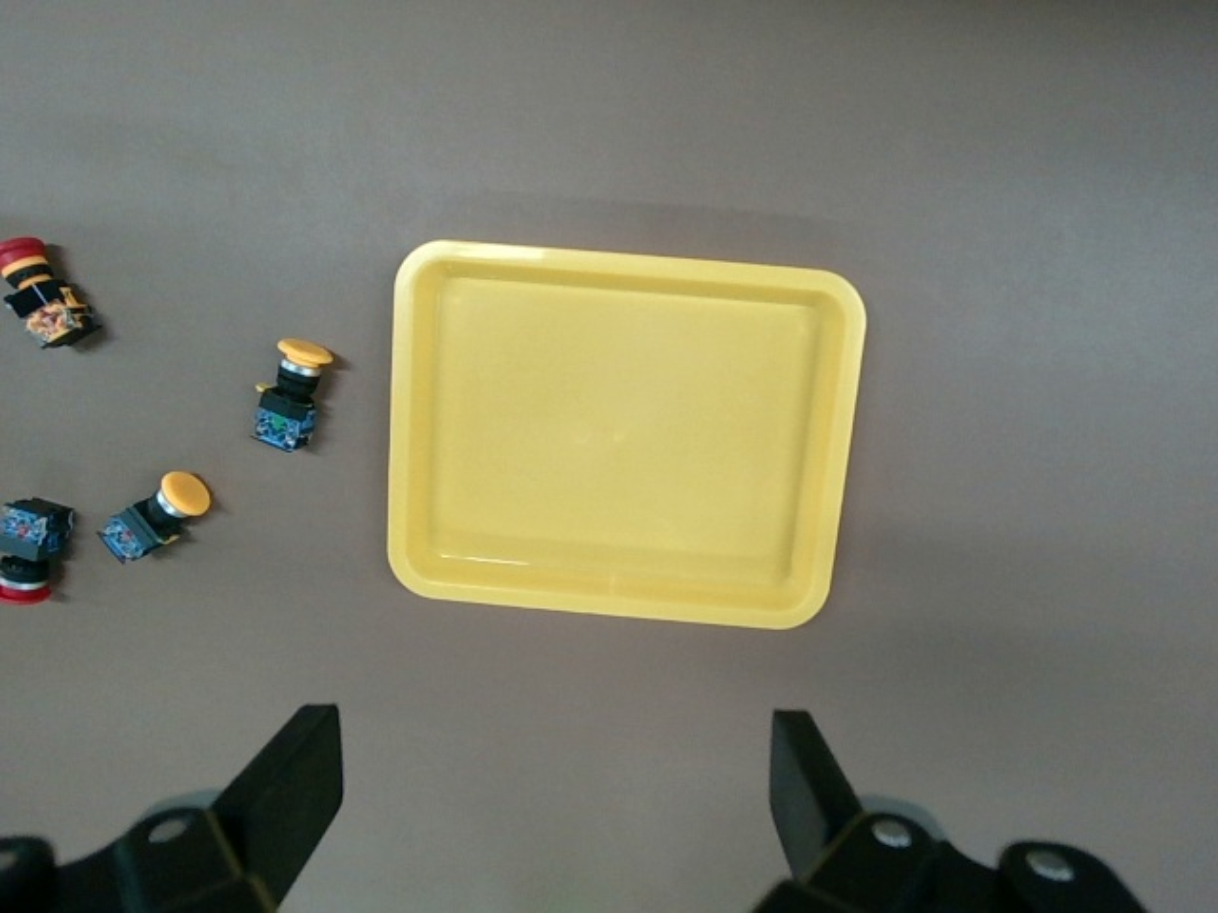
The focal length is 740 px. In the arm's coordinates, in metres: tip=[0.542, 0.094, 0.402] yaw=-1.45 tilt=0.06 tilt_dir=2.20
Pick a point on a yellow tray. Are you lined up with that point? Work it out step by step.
Yellow tray: at (619, 436)
Where the gripper would land: (621, 460)
Gap right in the picture ~ -0.001 m
Gap up in the picture ~ 0.018 m
Picture right, in the arm's axes = (cos(yaw), sin(yaw)) = (cos(-1.45), sin(-1.45)) = (0.121, -0.993)
Picture up, in the arm's axes = (-sin(yaw), cos(yaw)) = (0.993, 0.121)
Move = gap right * picture right + gap up * picture up = -0.001 * (0.121, -0.993) + 0.018 * (0.993, 0.121) = (0.018, 0.003) m
Goal = tip + move = (0.542, 0.094) + (0.018, 0.003) = (0.560, 0.097) m
Length of the move = sqrt(0.018**2 + 0.003**2) = 0.018 m
Lined up (within 0.02 m)? 0.018 < 0.02, so yes
